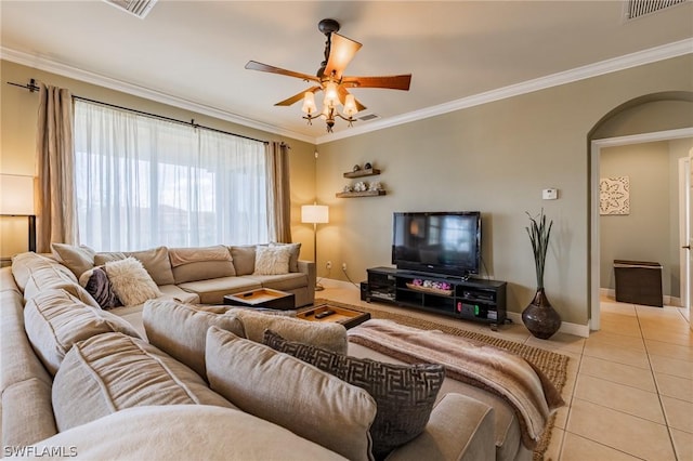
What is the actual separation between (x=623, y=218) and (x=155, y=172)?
22.0 feet

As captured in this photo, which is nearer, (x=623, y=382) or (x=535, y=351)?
(x=623, y=382)

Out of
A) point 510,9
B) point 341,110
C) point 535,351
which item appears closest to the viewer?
point 510,9

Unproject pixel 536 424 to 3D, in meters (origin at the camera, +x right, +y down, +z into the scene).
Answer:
(0.80, 0.82, 1.28)

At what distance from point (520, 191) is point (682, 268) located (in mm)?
2609

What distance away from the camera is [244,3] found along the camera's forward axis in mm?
2164

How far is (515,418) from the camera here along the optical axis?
121cm

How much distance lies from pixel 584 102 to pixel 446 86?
1.38 metres

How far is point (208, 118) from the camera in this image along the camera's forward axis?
4.23 m

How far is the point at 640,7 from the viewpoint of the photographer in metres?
2.17

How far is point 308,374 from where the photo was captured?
2.31 ft

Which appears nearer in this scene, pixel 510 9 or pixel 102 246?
pixel 510 9

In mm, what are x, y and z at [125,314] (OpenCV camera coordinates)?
(-1765, 669, 2416)

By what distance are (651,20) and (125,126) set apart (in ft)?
16.5

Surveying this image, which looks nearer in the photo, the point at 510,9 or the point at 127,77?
the point at 510,9

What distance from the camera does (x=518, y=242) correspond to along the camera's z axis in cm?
353

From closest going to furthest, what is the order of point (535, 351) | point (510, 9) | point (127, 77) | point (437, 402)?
point (437, 402) → point (510, 9) → point (535, 351) → point (127, 77)

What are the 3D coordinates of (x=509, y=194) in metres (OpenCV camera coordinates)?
(1.93, -0.43, 3.58)

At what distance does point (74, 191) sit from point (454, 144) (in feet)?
14.3

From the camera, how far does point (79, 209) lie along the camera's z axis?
317 centimetres

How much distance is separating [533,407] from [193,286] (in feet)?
10.5

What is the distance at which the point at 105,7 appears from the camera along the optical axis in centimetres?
221

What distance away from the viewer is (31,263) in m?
2.14
